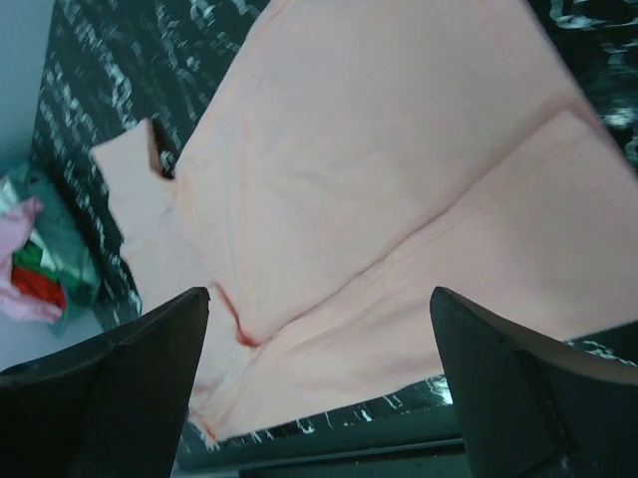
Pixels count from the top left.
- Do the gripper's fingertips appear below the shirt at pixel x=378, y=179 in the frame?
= yes
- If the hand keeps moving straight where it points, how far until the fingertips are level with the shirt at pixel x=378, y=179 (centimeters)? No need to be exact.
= 15
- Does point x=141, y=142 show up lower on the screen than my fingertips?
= no
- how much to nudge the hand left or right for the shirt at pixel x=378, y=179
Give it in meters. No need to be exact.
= 0.05 to the right
